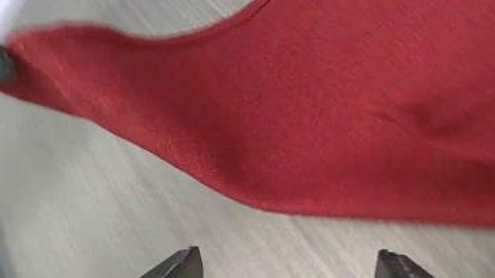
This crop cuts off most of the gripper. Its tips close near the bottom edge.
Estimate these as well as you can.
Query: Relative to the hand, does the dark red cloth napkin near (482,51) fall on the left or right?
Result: Right
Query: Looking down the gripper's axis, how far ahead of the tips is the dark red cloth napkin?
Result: About 12.0 cm
